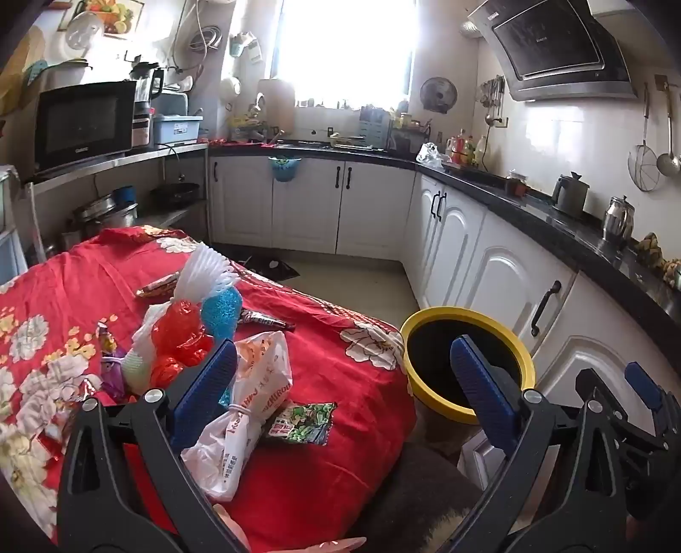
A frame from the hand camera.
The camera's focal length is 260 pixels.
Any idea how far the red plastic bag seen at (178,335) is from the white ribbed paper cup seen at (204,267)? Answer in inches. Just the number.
3.1
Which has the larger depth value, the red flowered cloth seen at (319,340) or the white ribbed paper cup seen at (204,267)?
red flowered cloth
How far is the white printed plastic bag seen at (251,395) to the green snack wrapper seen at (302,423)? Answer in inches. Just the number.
1.9
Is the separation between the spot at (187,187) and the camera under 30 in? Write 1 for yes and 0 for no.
0
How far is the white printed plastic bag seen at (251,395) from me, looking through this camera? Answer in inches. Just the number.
7.6
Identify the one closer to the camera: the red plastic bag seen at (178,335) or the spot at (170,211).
red plastic bag seen at (178,335)
